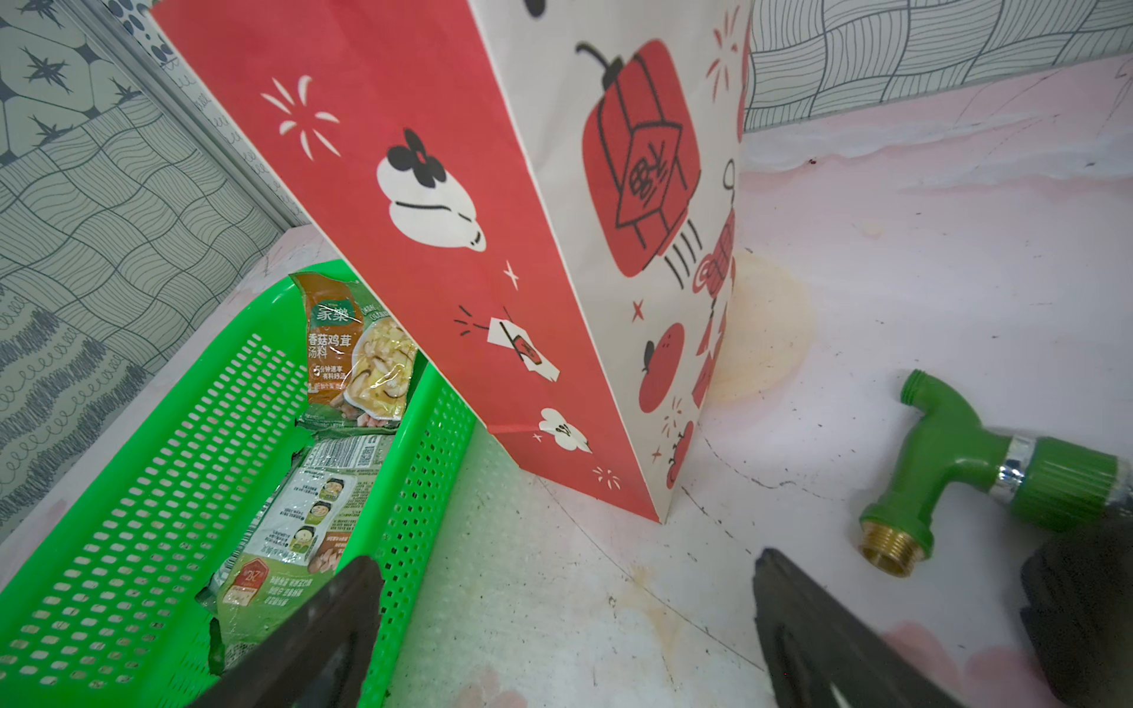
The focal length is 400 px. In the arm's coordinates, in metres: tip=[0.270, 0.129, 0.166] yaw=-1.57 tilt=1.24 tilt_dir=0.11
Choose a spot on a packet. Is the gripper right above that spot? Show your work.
Packet: pixel (360, 350)
Going straight down, the gripper lands at: (655, 666)
Offset right in the image ≈ -0.239 m
Offset up in the image ≈ 0.227 m
Image right, in the arm's axes = (cos(yaw), sin(yaw)) = (cos(-1.57), sin(-1.57)) = (0.001, -1.000)
Image up, in the arm's axes = (-sin(yaw), cos(yaw)) = (1.000, 0.001)
Move = offset right * image right + offset up * image up = -0.239 * (0.001, -1.000) + 0.227 * (1.000, 0.001) = (0.227, 0.239) m
New position = tip + move = (0.270, 0.129) + (0.227, 0.239) = (0.497, 0.368) m
Distance to move = sqrt(0.227^2 + 0.239^2) = 0.330 m
Lined up (within 0.02 m)? 0.330 >= 0.02, so no
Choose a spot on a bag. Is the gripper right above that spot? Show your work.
Bag: pixel (505, 148)
Going straight down, the gripper lands at: (655, 666)
Offset right in the image ≈ 0.007 m (as if seen from straight overhead; perspective puts the point's pixel left of the landing spot)
Offset up in the image ≈ 0.065 m
Image right, in the arm's axes = (cos(yaw), sin(yaw)) = (cos(-1.57), sin(-1.57)) = (0.001, -1.000)
Image up, in the arm's axes = (-sin(yaw), cos(yaw)) = (1.000, 0.001)
Move = offset right * image right + offset up * image up = 0.007 * (0.001, -1.000) + 0.065 * (1.000, 0.001) = (0.065, -0.007) m
New position = tip + move = (0.270, 0.129) + (0.065, -0.007) = (0.335, 0.122) m
Distance to move = sqrt(0.065^2 + (-0.007)^2) = 0.065 m
Lined up (within 0.02 m)? 0.065 >= 0.02, so no
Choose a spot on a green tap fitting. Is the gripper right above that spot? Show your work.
Green tap fitting: pixel (1009, 465)
Going straight down, the gripper lands at: (655, 666)
Offset right in the image ≈ 0.172 m
Offset up in the image ≈ 0.060 m
Image right, in the arm's axes = (cos(yaw), sin(yaw)) = (cos(-1.57), sin(-1.57)) = (0.001, -1.000)
Image up, in the arm's axes = (-sin(yaw), cos(yaw)) = (1.000, 0.001)
Move = offset right * image right + offset up * image up = 0.172 * (0.001, -1.000) + 0.060 * (1.000, 0.001) = (0.060, -0.172) m
New position = tip + move = (0.270, 0.129) + (0.060, -0.172) = (0.330, -0.043) m
Distance to move = sqrt(0.060^2 + (-0.172)^2) = 0.182 m
Lined up (within 0.02 m)? 0.182 >= 0.02, so no
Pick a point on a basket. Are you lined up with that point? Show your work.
Basket: pixel (104, 625)
Going straight down, the gripper lands at: (655, 666)
Offset right in the image ≈ -0.357 m
Offset up in the image ≈ 0.024 m
Image right, in the arm's axes = (cos(yaw), sin(yaw)) = (cos(-1.57), sin(-1.57)) = (0.001, -1.000)
Image up, in the arm's axes = (-sin(yaw), cos(yaw)) = (1.000, 0.001)
Move = offset right * image right + offset up * image up = -0.357 * (0.001, -1.000) + 0.024 * (1.000, 0.001) = (0.024, 0.357) m
New position = tip + move = (0.270, 0.129) + (0.024, 0.357) = (0.294, 0.486) m
Distance to move = sqrt(0.024^2 + 0.357^2) = 0.358 m
Lined up (within 0.02 m)? 0.358 >= 0.02, so no
